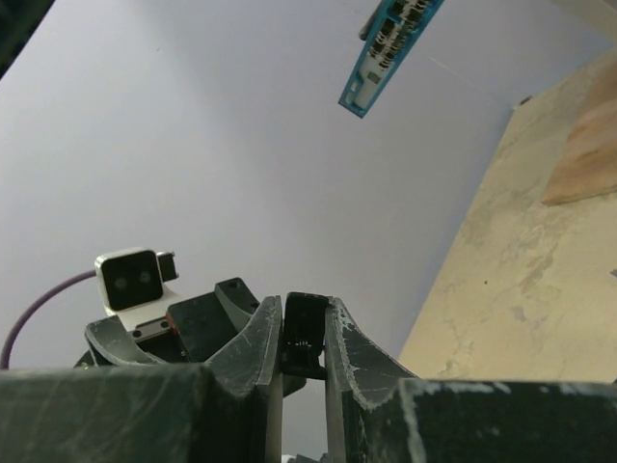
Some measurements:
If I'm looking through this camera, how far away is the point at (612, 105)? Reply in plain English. Somewhere near 52 cm.
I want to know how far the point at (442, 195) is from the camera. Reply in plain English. Around 85 cm.
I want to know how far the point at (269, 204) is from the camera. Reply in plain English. 81 cm or so.
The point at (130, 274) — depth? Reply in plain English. It's roughly 32 cm from the lens.
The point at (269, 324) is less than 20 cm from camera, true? Yes
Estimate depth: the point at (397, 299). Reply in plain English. 82 cm or so.
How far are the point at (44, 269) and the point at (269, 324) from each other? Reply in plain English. They're about 78 cm apart.
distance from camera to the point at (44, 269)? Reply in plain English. Somewhere near 74 cm.
